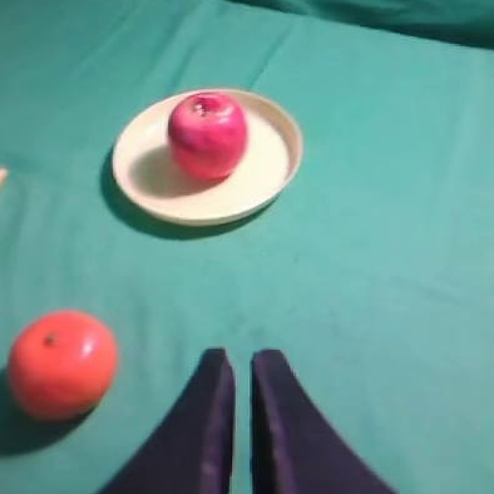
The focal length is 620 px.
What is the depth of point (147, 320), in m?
0.50
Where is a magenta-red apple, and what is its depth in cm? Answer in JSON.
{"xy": [208, 134], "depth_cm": 54.9}
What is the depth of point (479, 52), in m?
0.78
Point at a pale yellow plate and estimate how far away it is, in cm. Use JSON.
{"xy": [265, 174], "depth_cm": 61.4}
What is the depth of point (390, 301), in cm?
51.9
